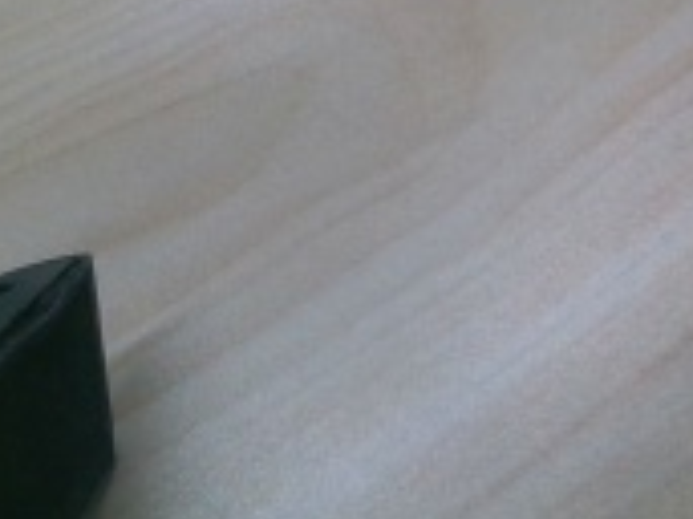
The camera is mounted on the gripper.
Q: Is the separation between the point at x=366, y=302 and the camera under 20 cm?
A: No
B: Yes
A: B
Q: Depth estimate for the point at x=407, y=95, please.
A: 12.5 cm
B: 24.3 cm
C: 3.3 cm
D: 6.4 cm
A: A
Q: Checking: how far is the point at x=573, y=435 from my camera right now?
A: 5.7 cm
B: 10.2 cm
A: B
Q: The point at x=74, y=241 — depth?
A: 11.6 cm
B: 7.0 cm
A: A
